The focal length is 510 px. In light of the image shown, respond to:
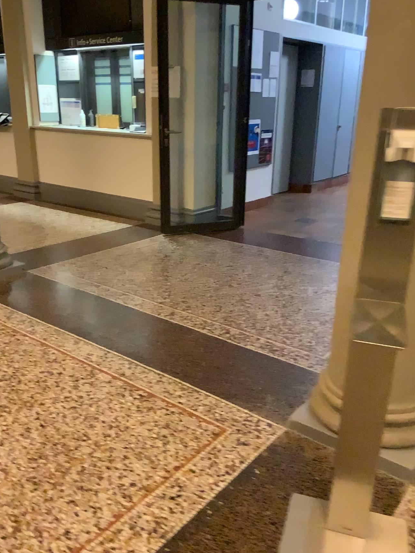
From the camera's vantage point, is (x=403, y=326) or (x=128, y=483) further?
(x=128, y=483)

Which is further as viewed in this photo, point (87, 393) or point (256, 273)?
point (256, 273)

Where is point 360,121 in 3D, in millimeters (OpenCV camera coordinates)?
(546, -556, 1850)

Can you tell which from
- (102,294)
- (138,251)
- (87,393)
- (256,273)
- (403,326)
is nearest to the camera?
(403,326)

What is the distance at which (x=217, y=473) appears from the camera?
197 cm

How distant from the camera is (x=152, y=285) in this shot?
3.92 metres

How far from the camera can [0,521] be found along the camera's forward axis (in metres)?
1.72

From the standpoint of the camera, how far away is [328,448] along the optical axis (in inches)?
82.8

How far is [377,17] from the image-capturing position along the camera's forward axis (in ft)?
5.68

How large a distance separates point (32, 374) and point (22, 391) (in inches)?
6.4

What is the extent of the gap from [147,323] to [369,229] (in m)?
2.07

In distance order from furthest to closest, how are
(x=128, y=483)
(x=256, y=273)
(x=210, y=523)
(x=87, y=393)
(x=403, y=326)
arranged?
1. (x=256, y=273)
2. (x=87, y=393)
3. (x=128, y=483)
4. (x=210, y=523)
5. (x=403, y=326)

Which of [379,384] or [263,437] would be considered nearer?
[379,384]

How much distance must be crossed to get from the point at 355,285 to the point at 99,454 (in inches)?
48.4

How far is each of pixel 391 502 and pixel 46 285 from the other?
2.85m

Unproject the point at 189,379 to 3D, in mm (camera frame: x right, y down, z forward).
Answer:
(-95, 527, 2623)

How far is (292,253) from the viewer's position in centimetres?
482

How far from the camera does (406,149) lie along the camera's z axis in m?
1.21

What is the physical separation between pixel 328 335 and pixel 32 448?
176 centimetres

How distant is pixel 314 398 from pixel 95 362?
1.21 metres

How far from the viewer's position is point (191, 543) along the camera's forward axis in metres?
1.65

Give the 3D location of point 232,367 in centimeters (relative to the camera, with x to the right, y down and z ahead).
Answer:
(13, 49, 276)

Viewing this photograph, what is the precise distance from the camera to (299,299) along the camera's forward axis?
3.67 metres
